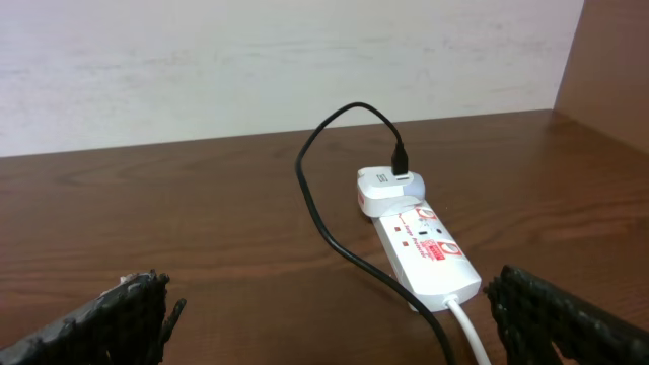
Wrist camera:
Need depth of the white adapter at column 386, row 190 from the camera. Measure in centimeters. 33.9 cm
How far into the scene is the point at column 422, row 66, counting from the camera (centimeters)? 59.5 cm
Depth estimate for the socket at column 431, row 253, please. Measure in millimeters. 298 mm
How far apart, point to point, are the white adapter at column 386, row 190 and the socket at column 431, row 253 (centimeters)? 7.7 cm
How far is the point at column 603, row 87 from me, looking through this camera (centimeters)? 55.5 cm
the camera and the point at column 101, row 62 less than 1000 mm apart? yep
